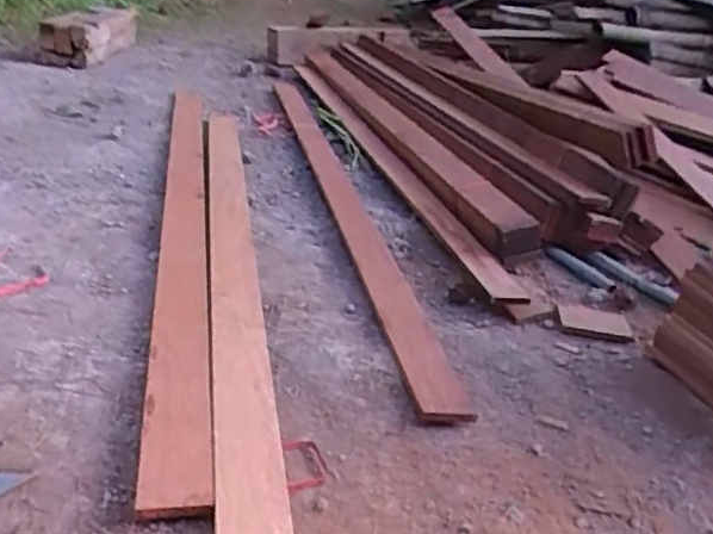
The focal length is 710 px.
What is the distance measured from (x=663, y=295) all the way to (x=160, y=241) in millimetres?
799

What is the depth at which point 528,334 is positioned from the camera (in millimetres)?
1008

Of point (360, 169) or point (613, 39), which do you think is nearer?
point (360, 169)

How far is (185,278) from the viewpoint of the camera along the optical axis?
1011 millimetres

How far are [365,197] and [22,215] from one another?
60.8cm

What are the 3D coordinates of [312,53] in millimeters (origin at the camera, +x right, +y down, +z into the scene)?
(-150, -737, 2451)

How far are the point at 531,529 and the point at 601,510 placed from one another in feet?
0.294

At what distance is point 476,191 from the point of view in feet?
4.092

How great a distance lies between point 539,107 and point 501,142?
0.105 metres

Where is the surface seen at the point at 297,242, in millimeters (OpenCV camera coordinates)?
(-97, -40, 1179)

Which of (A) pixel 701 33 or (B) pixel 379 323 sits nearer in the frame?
(B) pixel 379 323

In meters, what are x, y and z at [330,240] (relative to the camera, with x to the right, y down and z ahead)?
(-0.042, -0.045, 1.186)

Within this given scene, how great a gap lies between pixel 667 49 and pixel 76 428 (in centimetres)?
190.6

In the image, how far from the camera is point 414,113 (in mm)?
1867

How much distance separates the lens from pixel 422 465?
732 millimetres

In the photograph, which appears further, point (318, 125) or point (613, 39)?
point (613, 39)

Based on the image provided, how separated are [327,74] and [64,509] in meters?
1.877

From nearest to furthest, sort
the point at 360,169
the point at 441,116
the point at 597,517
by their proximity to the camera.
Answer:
the point at 597,517 → the point at 360,169 → the point at 441,116

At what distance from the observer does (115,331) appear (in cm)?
89.0

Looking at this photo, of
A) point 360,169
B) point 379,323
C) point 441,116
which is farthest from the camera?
point 441,116

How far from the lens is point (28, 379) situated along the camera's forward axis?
2.584 feet

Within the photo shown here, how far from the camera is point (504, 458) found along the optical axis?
757 millimetres

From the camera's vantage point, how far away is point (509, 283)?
1.052 metres
